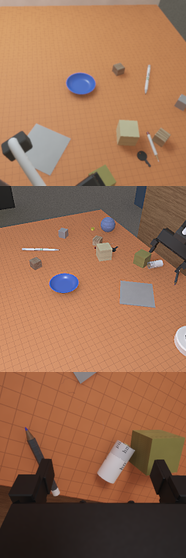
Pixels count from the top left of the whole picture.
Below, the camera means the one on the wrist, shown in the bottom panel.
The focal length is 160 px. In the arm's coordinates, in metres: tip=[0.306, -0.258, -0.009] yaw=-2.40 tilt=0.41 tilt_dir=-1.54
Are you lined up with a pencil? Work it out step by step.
Pencil: at (38, 457)
Spot straight below the gripper: (91, 452)
Offset right in the picture ~ -0.063 m
Offset up in the picture ~ 0.004 m
Picture right, in the arm's axes = (cos(yaw), sin(yaw)) = (cos(-2.40), sin(-2.40)) = (-0.737, -0.675)
Picture up, in the arm's axes = (-sin(yaw), cos(yaw)) = (0.675, -0.737)
Move = offset right * picture right + offset up * picture up = -0.063 * (-0.737, -0.675) + 0.004 * (0.675, -0.737) = (0.049, 0.040) m
New position = tip + move = (0.306, -0.258) + (0.049, 0.040) = (0.355, -0.218) m
Distance to move = sqrt(0.049**2 + 0.040**2) = 0.063 m
Lined up (within 0.02 m)? 0.063 >= 0.02, so no
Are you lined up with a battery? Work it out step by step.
Battery: at (115, 461)
Spot straight below the gripper: (91, 452)
Offset right in the picture ~ 0.024 m
Offset up in the picture ~ -0.006 m
Picture right, in the arm's axes = (cos(yaw), sin(yaw)) = (cos(-2.40), sin(-2.40)) = (-0.737, -0.675)
Picture up, in the arm's axes = (-sin(yaw), cos(yaw)) = (0.675, -0.737)
Move = offset right * picture right + offset up * picture up = 0.024 * (-0.737, -0.675) + (-0.006) * (0.675, -0.737) = (-0.022, -0.012) m
New position = tip + move = (0.306, -0.258) + (-0.022, -0.012) = (0.284, -0.270) m
Distance to move = sqrt((-0.022)**2 + (-0.012)**2) = 0.025 m
Lined up (within 0.02 m)? 0.025 >= 0.02, so no
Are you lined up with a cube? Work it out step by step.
Cube: at (156, 449)
Spot straight below the gripper: (91, 452)
Offset right in the picture ~ 0.062 m
Offset up in the picture ~ 0.013 m
Picture right, in the arm's axes = (cos(yaw), sin(yaw)) = (cos(-2.40), sin(-2.40)) = (-0.737, -0.675)
Picture up, in the arm's axes = (-sin(yaw), cos(yaw)) = (0.675, -0.737)
Move = offset right * picture right + offset up * picture up = 0.062 * (-0.737, -0.675) + 0.013 * (0.675, -0.737) = (-0.037, -0.051) m
New position = tip + move = (0.306, -0.258) + (-0.037, -0.051) = (0.269, -0.309) m
Distance to move = sqrt((-0.037)**2 + (-0.051)**2) = 0.063 m
Lined up (within 0.02 m)? 0.063 >= 0.02, so no
